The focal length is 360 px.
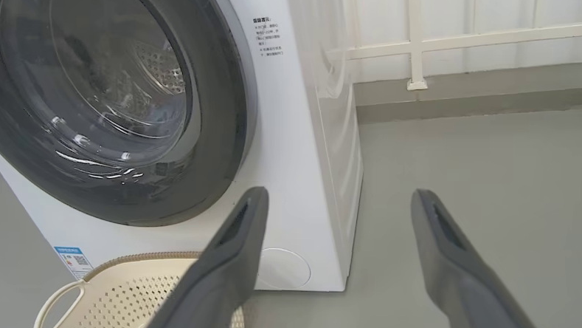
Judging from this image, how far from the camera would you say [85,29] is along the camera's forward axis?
511mm

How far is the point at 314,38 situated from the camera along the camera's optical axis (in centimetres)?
47.1

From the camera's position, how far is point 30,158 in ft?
1.89

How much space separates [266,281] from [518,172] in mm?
613

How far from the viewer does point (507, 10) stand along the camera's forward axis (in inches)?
38.39

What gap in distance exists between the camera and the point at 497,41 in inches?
38.93

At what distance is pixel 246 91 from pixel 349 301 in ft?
1.29

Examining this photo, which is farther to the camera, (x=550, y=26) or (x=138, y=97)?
(x=550, y=26)

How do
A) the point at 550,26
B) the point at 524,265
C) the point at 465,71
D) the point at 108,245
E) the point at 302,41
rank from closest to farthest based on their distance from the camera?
1. the point at 302,41
2. the point at 524,265
3. the point at 108,245
4. the point at 550,26
5. the point at 465,71

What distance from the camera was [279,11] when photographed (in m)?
0.39

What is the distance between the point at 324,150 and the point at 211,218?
21.2cm

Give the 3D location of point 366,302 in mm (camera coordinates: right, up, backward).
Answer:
(124, -226, -601)

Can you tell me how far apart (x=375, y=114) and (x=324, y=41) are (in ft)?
2.00

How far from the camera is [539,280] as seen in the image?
553 mm

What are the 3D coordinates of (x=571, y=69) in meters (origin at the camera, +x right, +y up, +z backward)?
(0.886, 0.298, -1.041)

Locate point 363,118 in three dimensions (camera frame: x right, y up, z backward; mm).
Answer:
(227, 142, -1120)

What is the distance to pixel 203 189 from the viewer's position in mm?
492

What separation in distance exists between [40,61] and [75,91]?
6.1cm

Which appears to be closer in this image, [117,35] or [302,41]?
[302,41]

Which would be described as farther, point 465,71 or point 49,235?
point 465,71

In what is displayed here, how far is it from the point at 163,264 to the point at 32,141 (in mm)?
271

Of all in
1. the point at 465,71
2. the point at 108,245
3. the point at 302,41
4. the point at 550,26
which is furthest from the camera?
the point at 465,71

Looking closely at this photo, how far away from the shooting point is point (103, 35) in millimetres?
509
